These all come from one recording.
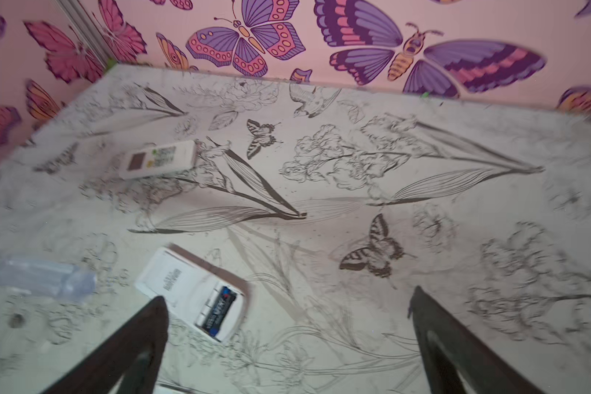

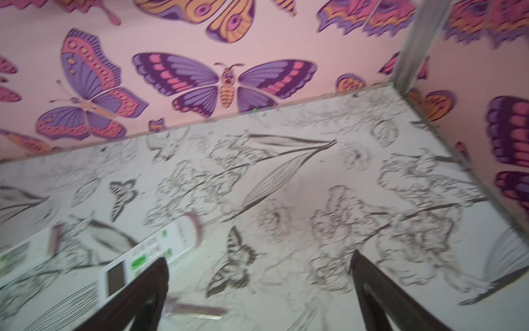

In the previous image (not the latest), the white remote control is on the left.
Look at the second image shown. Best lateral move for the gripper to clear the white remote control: right.
